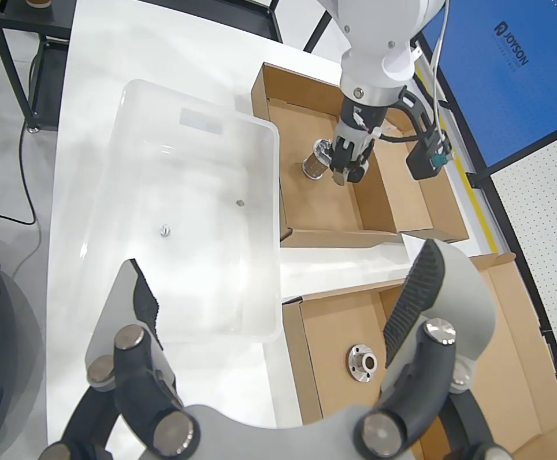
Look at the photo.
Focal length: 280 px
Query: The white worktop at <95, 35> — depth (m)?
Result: 0.430 m
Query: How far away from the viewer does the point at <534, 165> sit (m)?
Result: 1.784 m
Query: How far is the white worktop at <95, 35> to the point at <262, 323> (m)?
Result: 0.511 m
